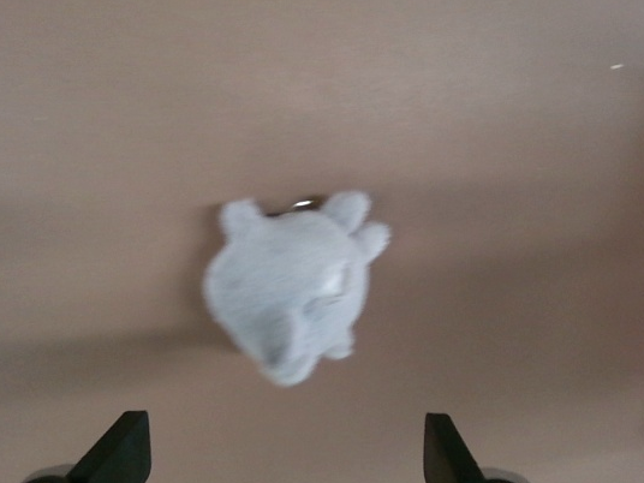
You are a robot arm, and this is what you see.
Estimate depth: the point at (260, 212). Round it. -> 28cm
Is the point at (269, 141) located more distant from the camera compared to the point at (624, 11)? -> no
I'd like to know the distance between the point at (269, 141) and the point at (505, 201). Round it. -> 17cm
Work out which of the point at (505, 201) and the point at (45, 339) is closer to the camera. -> the point at (45, 339)
